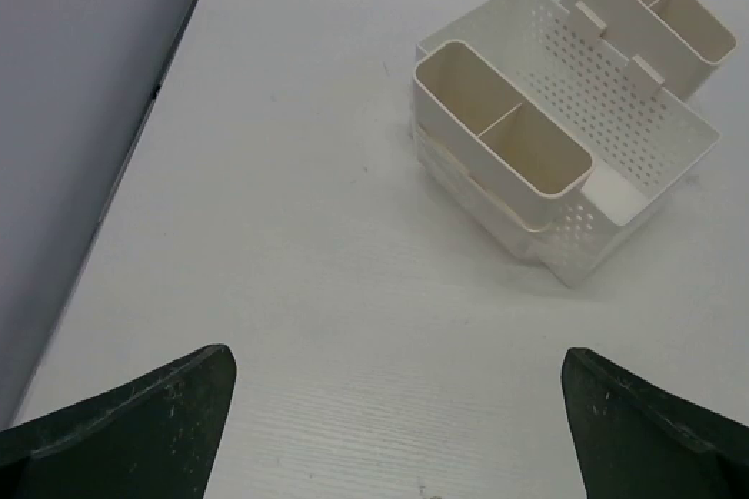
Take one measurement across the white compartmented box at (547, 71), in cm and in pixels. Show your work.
Actual size ≈ 20.6 cm
Endpoints: (482, 6), (666, 190)
Size in pixels = √((666 − 482)² + (190 − 6)²) = 260 px
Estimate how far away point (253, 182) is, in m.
0.46
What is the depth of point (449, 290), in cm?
43.4
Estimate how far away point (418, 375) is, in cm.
40.6
